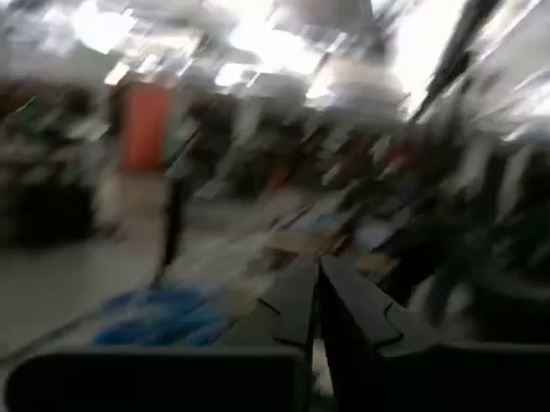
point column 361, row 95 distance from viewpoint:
5154 mm
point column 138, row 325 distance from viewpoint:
350 mm
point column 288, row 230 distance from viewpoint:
2046 mm
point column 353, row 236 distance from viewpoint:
2039 mm
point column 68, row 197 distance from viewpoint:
3411 mm
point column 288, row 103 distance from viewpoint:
5451 mm
